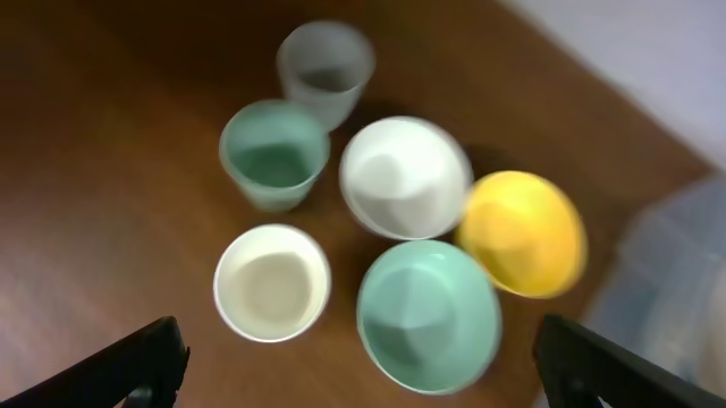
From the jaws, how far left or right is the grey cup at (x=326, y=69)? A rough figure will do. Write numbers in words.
thirty-eight millimetres left

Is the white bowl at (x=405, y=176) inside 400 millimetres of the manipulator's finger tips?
yes

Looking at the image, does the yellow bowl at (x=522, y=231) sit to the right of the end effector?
yes

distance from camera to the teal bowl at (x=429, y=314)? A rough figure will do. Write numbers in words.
three hundred forty-one millimetres

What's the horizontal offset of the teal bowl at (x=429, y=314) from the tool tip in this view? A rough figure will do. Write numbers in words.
sixty millimetres right

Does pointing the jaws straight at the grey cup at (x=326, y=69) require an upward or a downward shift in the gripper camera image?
up

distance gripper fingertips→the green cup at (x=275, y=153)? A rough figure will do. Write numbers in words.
two hundred seventy-four millimetres

